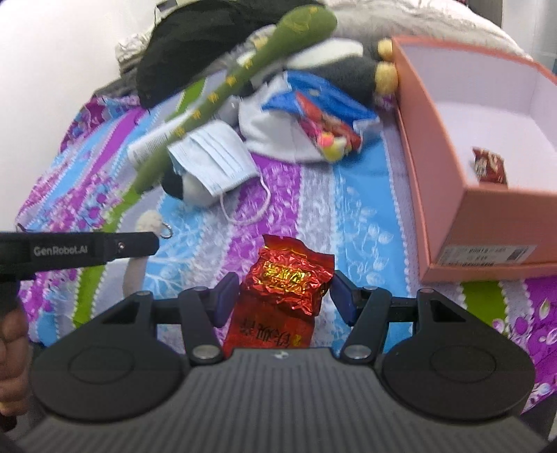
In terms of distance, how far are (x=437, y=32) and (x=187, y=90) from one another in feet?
2.185

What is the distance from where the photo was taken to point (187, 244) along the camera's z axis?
0.288 meters

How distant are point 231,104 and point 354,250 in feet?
0.992

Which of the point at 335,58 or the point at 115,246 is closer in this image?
the point at 115,246

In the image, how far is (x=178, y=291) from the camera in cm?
25.0

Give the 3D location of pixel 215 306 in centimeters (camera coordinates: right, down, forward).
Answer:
(-2.6, 3.5, 9.2)

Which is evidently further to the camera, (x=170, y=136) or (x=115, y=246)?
(x=170, y=136)

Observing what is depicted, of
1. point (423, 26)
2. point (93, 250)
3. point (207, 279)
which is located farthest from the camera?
point (423, 26)

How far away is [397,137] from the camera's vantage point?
0.324 meters

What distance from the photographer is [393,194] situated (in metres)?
0.268

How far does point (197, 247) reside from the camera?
0.933ft

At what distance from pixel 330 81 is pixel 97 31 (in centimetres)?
186.6

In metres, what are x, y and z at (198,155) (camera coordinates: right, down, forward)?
(-0.101, -0.071, 0.294)

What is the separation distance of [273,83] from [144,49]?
1.720m

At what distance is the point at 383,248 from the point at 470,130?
27.0cm

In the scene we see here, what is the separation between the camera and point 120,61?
1.368m

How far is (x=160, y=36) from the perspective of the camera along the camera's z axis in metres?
0.557

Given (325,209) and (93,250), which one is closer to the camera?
(93,250)

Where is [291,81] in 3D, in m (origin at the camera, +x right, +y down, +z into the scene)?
(0.011, -0.178, 0.312)

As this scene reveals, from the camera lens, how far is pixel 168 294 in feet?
0.816

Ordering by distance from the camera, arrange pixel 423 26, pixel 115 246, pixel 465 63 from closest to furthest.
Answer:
pixel 115 246, pixel 465 63, pixel 423 26

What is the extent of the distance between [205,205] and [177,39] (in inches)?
19.29

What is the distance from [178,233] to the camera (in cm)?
30.1
